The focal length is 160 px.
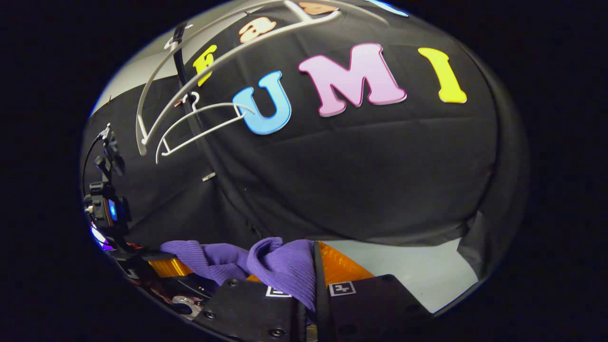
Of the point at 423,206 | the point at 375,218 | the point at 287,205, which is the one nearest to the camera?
the point at 423,206

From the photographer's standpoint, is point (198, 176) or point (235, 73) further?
point (198, 176)

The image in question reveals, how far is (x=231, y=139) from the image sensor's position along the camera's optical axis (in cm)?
78.8

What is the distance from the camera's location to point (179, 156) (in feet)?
2.570

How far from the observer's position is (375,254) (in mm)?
803

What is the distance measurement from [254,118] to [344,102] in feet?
1.366

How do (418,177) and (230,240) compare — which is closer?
(418,177)

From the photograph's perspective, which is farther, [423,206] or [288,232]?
[288,232]

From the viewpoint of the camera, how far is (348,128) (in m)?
0.520

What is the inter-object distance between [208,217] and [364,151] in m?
1.114

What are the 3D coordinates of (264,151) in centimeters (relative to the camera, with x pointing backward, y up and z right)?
(-75.1, 13.7, -20.5)

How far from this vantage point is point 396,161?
520 millimetres

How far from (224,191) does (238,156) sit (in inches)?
13.75

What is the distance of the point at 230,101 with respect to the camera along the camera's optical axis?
0.626 metres

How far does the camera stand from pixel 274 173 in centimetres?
81.4

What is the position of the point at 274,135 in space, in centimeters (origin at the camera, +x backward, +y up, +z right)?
(-67.0, 20.5, -14.1)

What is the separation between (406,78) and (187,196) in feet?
4.597

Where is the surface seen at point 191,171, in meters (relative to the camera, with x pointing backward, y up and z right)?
(-0.846, 0.029, -0.794)

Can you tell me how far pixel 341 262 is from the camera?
3.92 inches

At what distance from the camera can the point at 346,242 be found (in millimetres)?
992

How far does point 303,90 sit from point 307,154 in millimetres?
311

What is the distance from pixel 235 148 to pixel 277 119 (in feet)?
1.224

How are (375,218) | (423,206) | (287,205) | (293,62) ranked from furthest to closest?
(287,205), (375,218), (423,206), (293,62)
